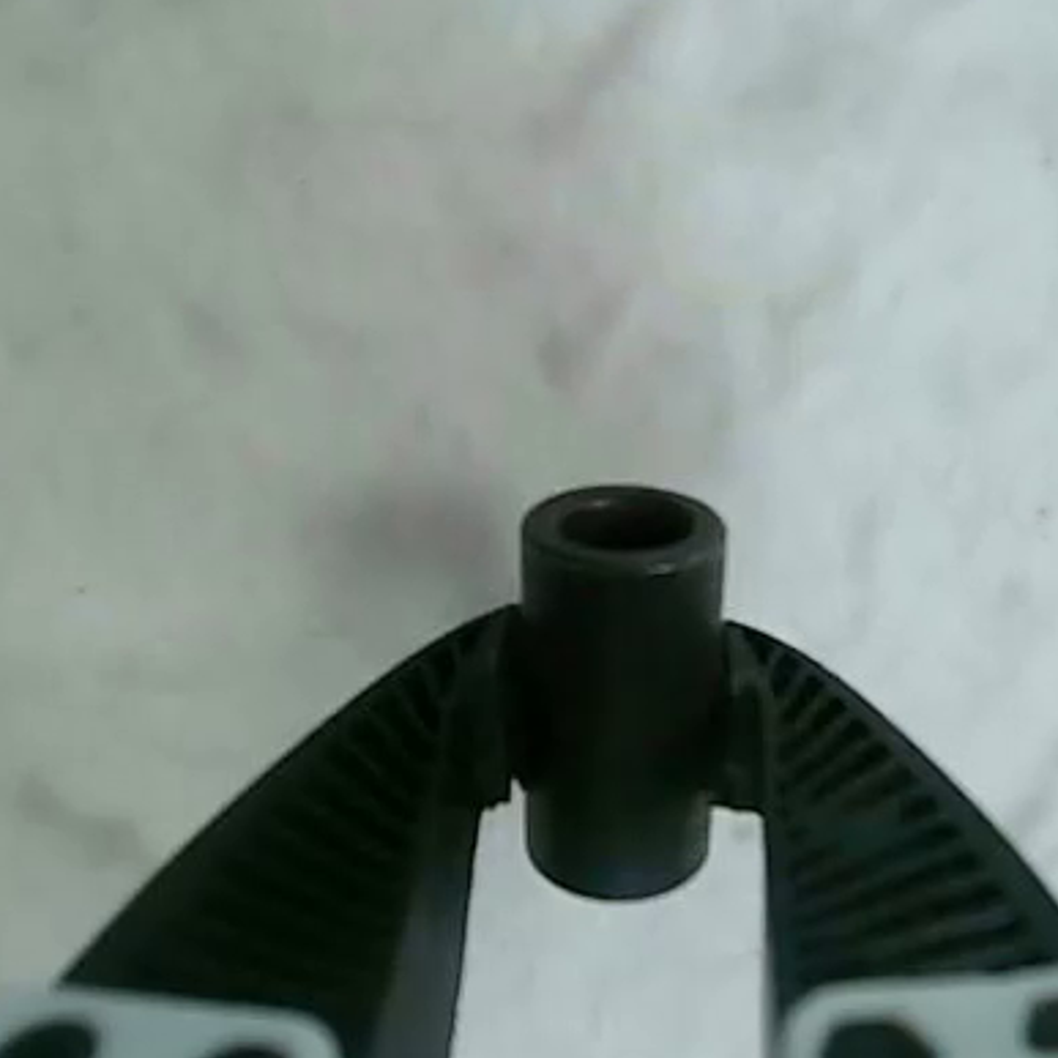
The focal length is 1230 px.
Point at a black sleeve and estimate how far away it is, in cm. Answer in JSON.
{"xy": [621, 611], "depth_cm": 11.3}
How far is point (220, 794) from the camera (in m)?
0.143
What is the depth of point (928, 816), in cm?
9.8
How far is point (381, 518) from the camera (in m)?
0.142
